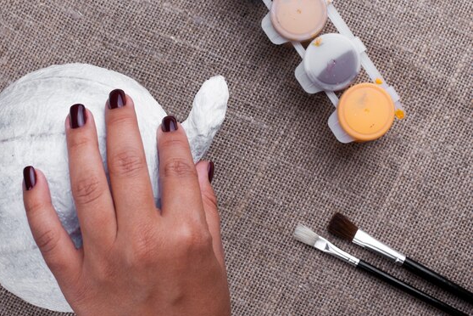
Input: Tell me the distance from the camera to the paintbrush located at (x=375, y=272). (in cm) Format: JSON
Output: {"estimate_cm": 47.2}
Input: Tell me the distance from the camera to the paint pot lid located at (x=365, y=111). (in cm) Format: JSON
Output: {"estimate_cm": 45.8}
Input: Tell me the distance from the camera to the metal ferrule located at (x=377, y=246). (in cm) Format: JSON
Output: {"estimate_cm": 47.3}
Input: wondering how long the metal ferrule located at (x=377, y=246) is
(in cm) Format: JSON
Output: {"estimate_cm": 3.2}
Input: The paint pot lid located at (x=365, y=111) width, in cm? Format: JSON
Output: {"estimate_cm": 3.1}
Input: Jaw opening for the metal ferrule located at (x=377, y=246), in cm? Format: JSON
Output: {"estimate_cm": 0.7}
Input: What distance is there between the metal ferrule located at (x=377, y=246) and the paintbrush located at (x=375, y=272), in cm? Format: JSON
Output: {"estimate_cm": 1.5}
